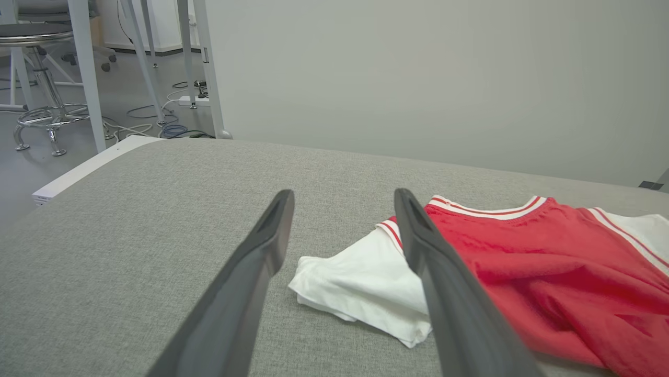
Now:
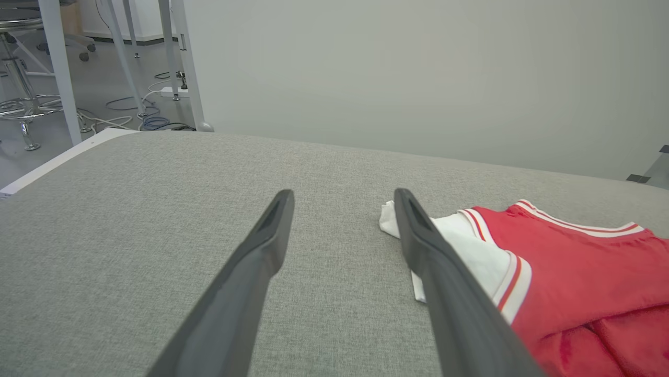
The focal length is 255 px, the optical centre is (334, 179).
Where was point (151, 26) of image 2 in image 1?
[169, 38]
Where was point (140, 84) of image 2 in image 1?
[159, 93]
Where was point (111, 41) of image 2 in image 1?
[132, 52]
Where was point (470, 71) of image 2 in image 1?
[480, 81]
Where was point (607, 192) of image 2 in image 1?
[616, 198]
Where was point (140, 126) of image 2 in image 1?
[160, 134]
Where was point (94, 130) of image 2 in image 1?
[116, 137]
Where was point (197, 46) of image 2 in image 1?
[219, 58]
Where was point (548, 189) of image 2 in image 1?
[557, 195]
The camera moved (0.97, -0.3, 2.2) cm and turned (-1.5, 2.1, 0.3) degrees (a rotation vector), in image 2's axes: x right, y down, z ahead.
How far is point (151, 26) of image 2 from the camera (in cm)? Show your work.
Match in image 1: (169, 38)
Lens distortion: too large to triangulate
Depth by eye ≈ 245.0 cm
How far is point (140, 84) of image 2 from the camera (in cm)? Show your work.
Match in image 1: (159, 93)
Lens distortion: small
With the camera's turn undone = (159, 93) rotated by (1.5, -2.1, -0.3) degrees = (143, 84)
Parallax in x = 143 - 140 = 3 px, too small to triangulate
Depth by eye ≈ 156.9 cm
